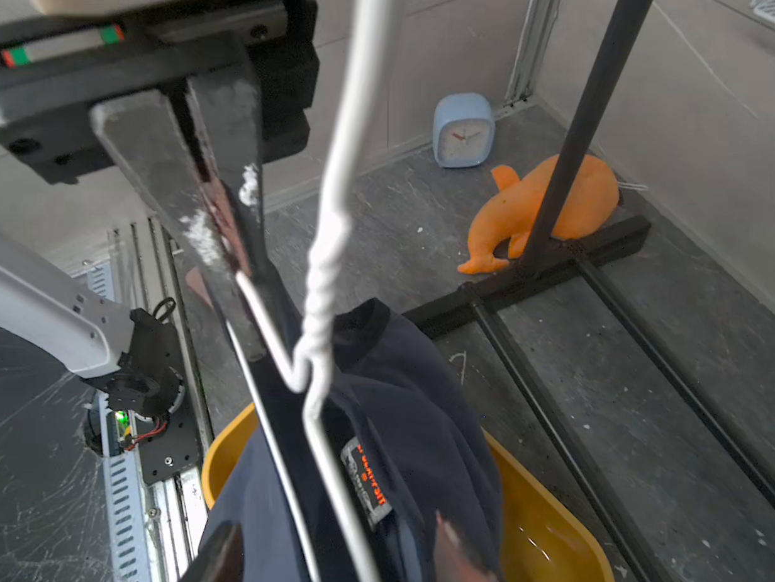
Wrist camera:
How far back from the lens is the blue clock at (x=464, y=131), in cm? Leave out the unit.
65.6

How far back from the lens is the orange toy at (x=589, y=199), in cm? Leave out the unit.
55.3

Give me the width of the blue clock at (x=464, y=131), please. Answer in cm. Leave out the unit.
9.7

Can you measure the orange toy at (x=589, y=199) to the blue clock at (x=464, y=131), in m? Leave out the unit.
0.208

